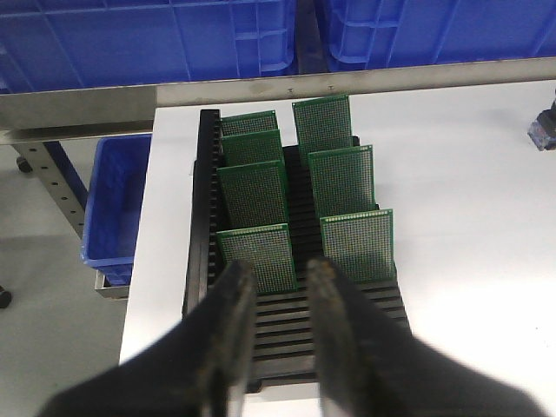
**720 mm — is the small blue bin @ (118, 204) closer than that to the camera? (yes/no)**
No

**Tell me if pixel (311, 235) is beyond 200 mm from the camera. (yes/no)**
Yes

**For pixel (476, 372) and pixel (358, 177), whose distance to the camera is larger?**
pixel (358, 177)

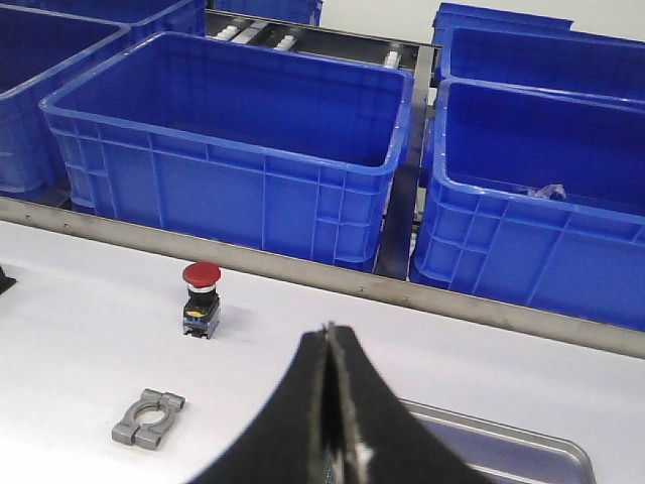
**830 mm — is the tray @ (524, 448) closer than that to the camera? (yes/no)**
Yes

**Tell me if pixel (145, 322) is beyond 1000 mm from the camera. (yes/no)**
No

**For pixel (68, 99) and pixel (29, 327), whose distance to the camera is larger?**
pixel (68, 99)

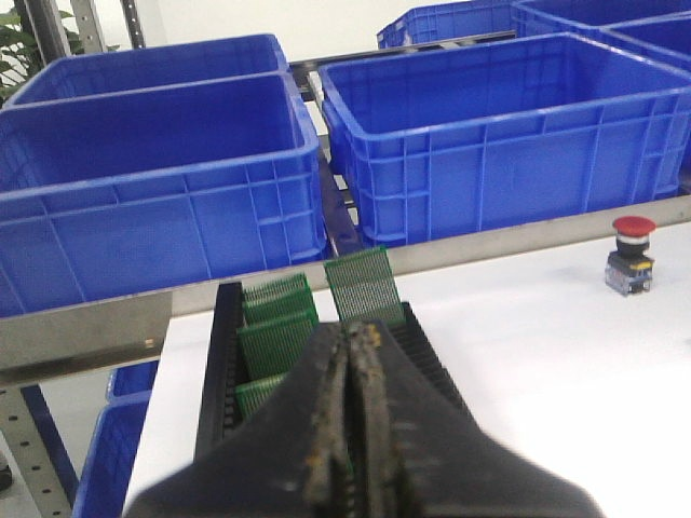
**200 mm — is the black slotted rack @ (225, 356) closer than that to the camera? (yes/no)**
No

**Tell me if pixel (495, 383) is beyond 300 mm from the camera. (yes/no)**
Yes

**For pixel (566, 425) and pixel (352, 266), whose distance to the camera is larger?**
pixel (352, 266)

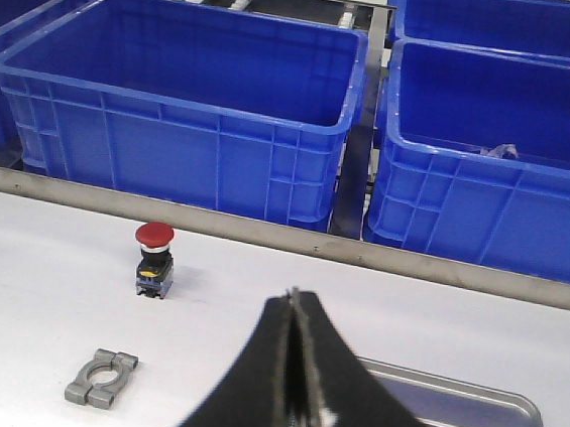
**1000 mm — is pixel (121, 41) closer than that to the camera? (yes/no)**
Yes

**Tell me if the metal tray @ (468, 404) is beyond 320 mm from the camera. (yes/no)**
Yes

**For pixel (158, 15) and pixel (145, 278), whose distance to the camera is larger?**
pixel (158, 15)

